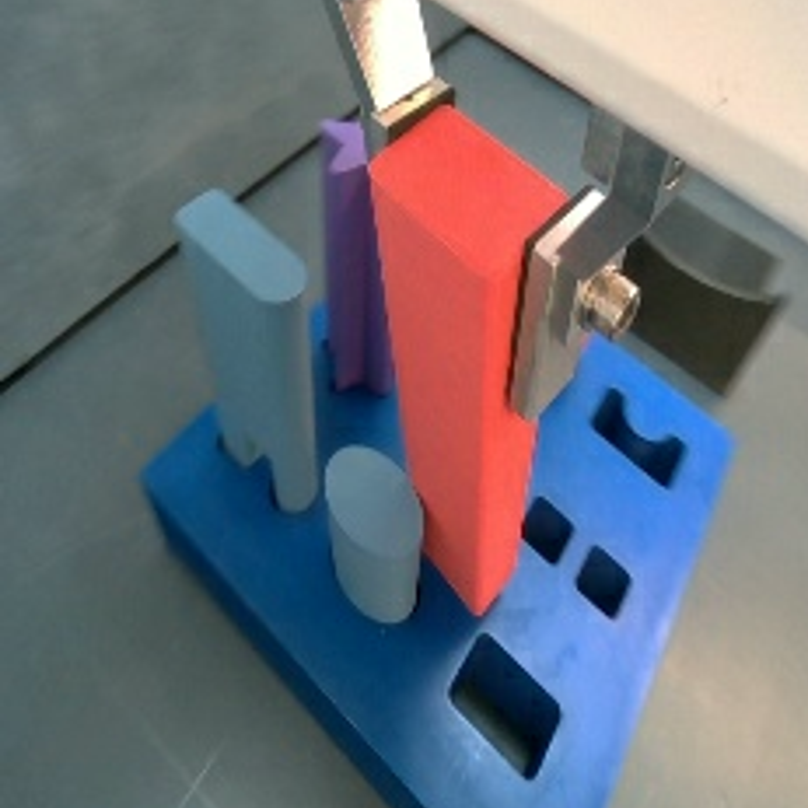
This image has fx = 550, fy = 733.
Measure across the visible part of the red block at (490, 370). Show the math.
Physical span ≈ 13.5 cm
Edges: (459, 114), (514, 558)
Apparent span = √((514 - 459)² + (558 - 114)²) = 447 px
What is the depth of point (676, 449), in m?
0.317
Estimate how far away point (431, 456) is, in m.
0.179
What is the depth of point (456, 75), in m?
0.573
